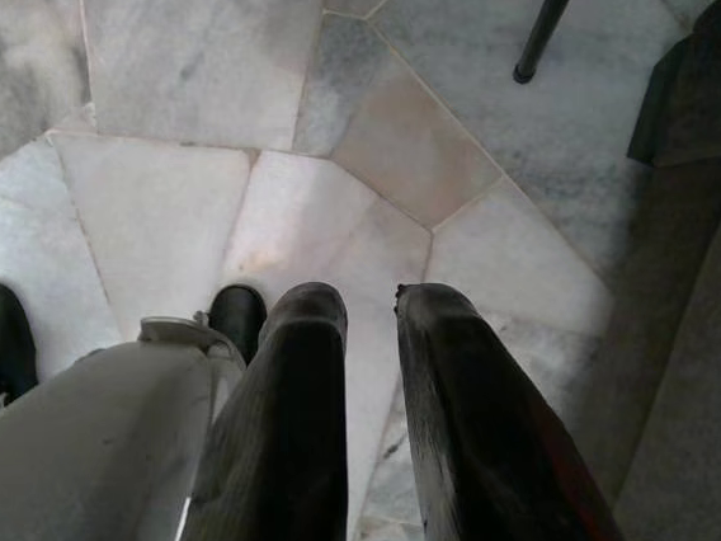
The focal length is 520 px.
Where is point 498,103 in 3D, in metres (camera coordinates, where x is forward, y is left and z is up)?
(0.645, -0.174, 0.212)

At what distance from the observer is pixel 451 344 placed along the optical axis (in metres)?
0.07

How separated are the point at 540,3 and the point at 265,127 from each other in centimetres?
38.2

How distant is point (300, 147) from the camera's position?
628 mm

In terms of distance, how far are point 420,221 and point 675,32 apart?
1.362 ft

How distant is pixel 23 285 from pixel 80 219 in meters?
0.11

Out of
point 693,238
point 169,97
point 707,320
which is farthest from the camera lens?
point 169,97

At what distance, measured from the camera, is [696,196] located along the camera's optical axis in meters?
0.50

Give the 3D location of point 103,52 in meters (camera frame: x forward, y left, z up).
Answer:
(0.595, 0.310, 0.262)

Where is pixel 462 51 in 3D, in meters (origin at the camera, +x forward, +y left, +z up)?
(0.636, -0.128, 0.276)

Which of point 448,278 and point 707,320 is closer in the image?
point 707,320

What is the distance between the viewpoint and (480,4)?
24.94 inches

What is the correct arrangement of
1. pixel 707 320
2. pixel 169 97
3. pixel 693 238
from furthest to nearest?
pixel 169 97 > pixel 693 238 > pixel 707 320

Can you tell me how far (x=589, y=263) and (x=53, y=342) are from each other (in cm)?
68.9

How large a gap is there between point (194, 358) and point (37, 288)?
1.475ft

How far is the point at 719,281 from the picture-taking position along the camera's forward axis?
41.9cm

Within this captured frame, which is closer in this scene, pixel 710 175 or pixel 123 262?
pixel 710 175

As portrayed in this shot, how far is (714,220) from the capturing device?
45.9 cm

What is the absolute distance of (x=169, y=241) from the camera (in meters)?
0.62

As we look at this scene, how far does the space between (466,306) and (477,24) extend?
64.8cm

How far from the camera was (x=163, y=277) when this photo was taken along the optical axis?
621 millimetres

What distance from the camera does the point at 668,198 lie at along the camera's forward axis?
0.54 meters

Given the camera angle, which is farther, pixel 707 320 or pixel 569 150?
pixel 569 150
